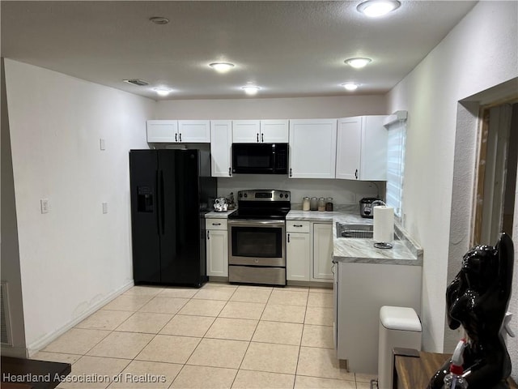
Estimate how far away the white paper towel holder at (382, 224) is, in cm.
311.2
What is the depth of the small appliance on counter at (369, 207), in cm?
464.5
